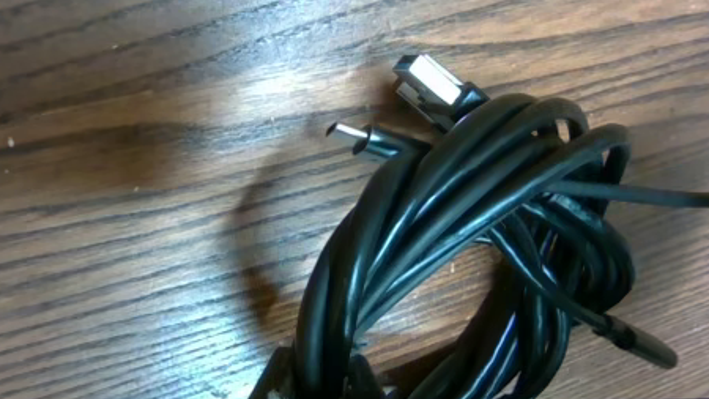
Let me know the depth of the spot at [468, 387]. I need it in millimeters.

about 148 mm

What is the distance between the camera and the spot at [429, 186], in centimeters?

about 9.9 cm

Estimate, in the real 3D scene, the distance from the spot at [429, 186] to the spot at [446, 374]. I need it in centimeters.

about 7.8 cm

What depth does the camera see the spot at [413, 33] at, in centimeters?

about 12.6 cm

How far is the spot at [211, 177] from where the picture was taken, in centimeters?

about 11.9 cm

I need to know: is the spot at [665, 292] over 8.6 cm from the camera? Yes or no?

yes

